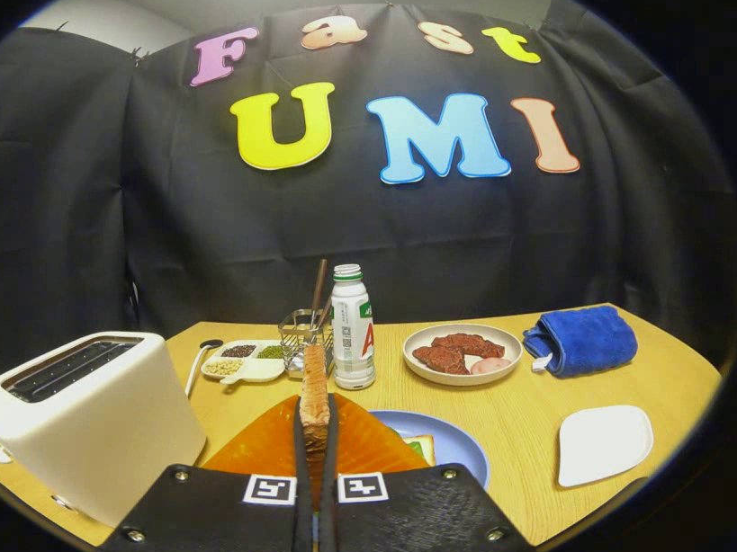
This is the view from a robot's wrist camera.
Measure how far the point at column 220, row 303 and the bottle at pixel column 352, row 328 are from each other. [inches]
About 22 inches

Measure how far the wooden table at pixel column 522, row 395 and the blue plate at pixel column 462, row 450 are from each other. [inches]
About 7 inches

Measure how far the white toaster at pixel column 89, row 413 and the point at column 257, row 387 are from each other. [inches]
About 12 inches

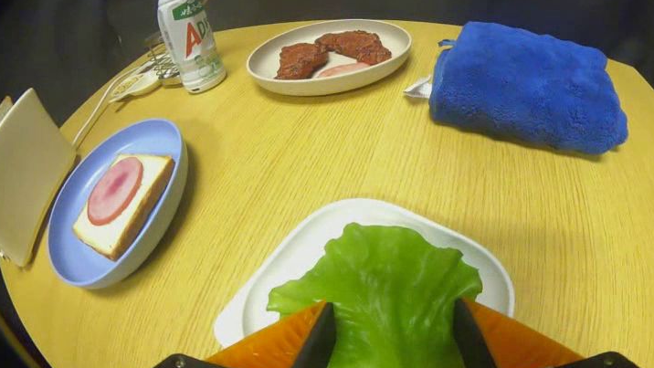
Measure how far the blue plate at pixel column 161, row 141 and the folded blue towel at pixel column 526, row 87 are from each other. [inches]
About 14 inches

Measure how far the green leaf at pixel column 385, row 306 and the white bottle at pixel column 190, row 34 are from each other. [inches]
About 15 inches

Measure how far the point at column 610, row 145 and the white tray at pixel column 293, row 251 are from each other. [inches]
About 10 inches

